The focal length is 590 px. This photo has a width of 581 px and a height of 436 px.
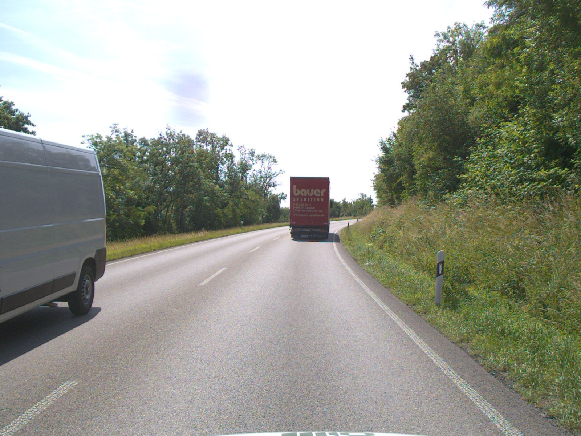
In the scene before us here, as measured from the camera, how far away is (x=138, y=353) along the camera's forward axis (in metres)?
6.51

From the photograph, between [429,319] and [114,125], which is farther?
[114,125]

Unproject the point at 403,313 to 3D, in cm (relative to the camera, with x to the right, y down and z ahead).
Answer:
(184, 149, 955)

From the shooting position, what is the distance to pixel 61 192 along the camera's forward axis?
8077 millimetres

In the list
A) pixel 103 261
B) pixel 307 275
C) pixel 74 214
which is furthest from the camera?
pixel 307 275

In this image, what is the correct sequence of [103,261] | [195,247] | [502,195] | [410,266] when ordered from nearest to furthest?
1. [103,261]
2. [410,266]
3. [502,195]
4. [195,247]

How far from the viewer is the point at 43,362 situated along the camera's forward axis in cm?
623

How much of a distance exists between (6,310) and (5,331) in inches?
8.4

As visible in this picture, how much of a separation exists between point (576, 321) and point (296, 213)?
2967 cm

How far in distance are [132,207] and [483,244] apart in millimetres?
63257

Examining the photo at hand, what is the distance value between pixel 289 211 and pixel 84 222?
2846 centimetres

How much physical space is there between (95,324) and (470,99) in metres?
25.8

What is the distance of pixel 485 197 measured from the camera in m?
18.1

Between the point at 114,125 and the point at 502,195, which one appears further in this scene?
the point at 114,125

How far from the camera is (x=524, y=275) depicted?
11363 millimetres

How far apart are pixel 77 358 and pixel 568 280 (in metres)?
7.14

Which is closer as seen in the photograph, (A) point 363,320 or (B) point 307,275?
(A) point 363,320

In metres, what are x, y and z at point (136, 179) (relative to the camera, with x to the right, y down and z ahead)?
(-17.55, -4.22, 67.16)

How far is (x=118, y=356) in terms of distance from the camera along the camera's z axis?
21.3 feet

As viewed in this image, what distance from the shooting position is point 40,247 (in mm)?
7246

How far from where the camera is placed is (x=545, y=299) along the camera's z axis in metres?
10.4

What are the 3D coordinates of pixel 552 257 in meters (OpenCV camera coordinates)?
(4.74, 0.69, 10.57)

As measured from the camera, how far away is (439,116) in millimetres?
28494
